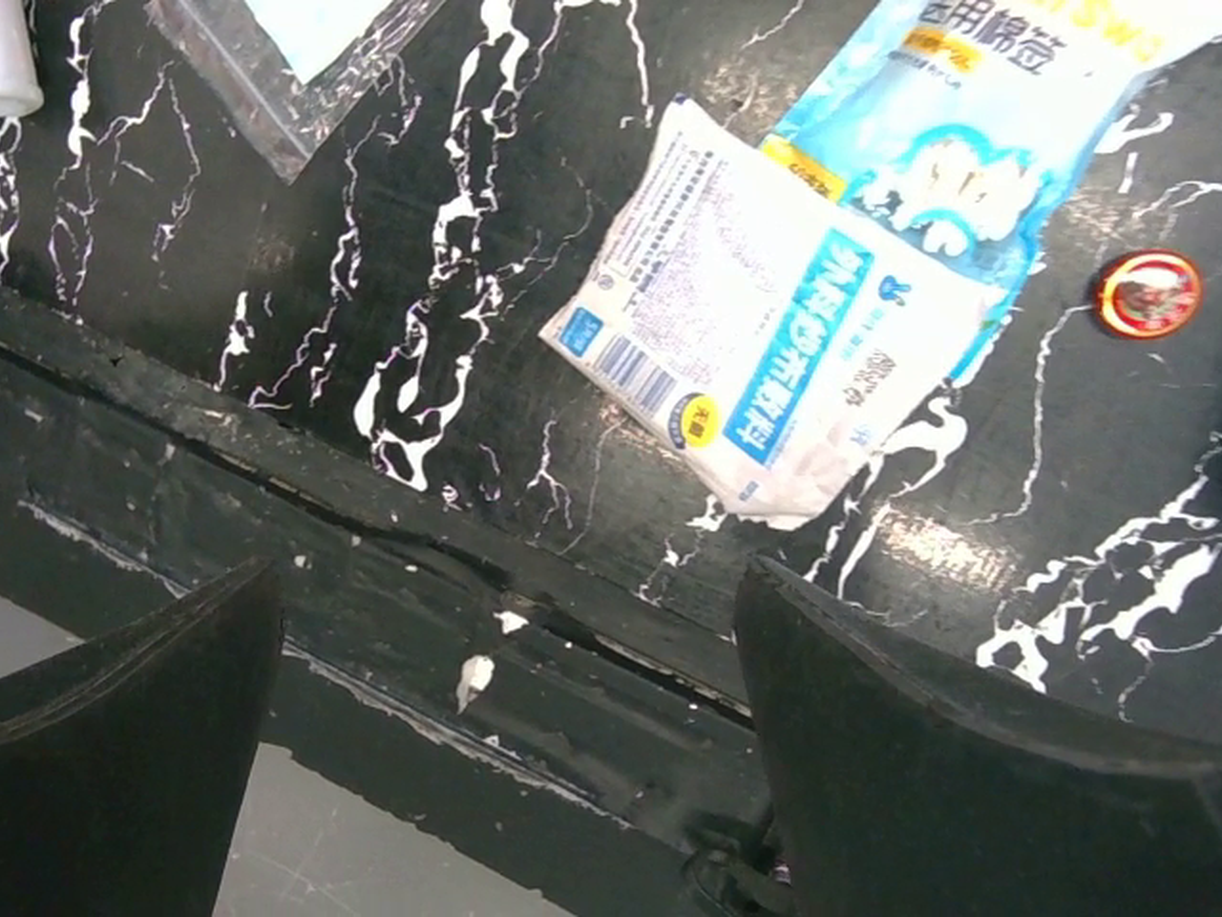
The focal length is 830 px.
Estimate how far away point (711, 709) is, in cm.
32.4
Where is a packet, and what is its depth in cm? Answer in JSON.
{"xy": [816, 262], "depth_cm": 24.1}
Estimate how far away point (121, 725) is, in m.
0.087
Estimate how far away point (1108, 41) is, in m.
0.215
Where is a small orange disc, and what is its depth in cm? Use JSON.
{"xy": [1148, 291], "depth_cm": 24.2}
